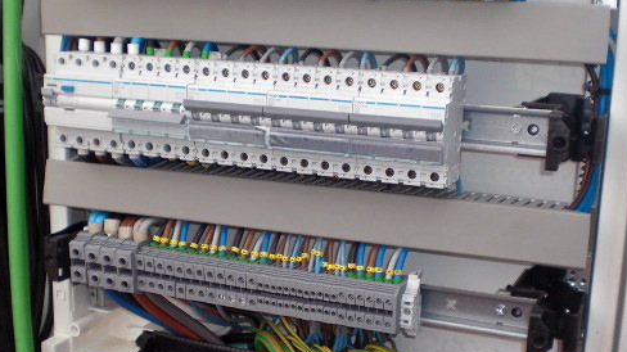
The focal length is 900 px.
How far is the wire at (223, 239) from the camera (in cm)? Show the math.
Edges: (224, 226), (222, 256)
Actual size ~ 2.6 cm
Size in the image = sqrt((224 - 222)**2 + (256 - 226)**2) = 30 px
Depth = focal length * actual size / size in the image = 900 * 2.6 / 30 = 78.0 cm
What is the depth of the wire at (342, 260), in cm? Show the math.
Edges: (343, 241), (341, 276)
Actual size ~ 2.9 cm
Size in the image = sqrt((343 - 341)**2 + (276 - 241)**2) = 35 px
Depth = focal length * actual size / size in the image = 900 * 2.9 / 35 = 74.6 cm
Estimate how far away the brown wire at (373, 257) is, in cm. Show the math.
Edges: (374, 244), (367, 273)
Actual size ~ 2.4 cm
Size in the image = sqrt((374 - 367)**2 + (273 - 244)**2) = 30 px
Depth = focal length * actual size / size in the image = 900 * 2.4 / 30 = 72.0 cm
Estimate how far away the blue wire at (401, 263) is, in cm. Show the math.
Edges: (404, 248), (396, 283)
Actual size ~ 2.9 cm
Size in the image = sqrt((404 - 396)**2 + (283 - 248)**2) = 36 px
Depth = focal length * actual size / size in the image = 900 * 2.9 / 36 = 72.5 cm
